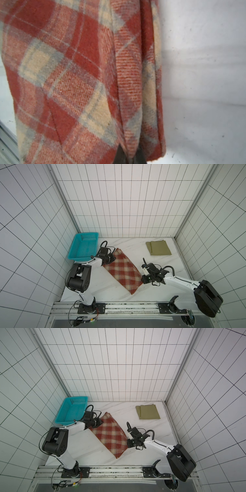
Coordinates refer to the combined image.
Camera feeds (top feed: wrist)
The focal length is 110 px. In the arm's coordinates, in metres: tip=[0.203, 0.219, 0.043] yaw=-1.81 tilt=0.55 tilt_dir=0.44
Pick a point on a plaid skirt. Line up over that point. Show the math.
Plaid skirt: pixel (72, 71)
Where the gripper would land: (137, 129)
Gap right in the picture ≈ -0.063 m
Gap up in the picture ≈ 0.062 m
Picture right, in the arm's axes = (cos(yaw), sin(yaw)) = (cos(-1.81), sin(-1.81)) = (-0.237, -0.972)
Picture up, in the arm's axes = (-sin(yaw), cos(yaw)) = (0.972, -0.237)
Move = gap right × picture right + gap up × picture up = -0.063 × (-0.237, -0.972) + 0.062 × (0.972, -0.237) = (0.075, 0.047) m
Target = tip + move = (0.203, 0.219) + (0.075, 0.047) = (0.278, 0.266) m
Distance to move = √(0.075² + 0.047²) = 0.089 m
Lined up already (within 0.02 m)? 0.089 ≥ 0.02, so no
